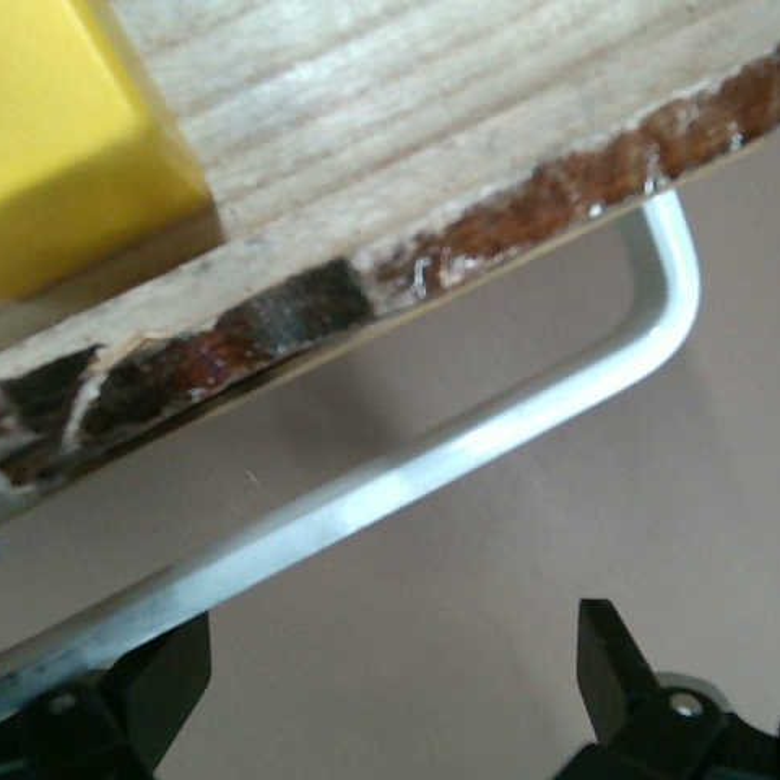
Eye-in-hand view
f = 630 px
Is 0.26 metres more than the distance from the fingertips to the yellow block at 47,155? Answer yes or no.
Yes.

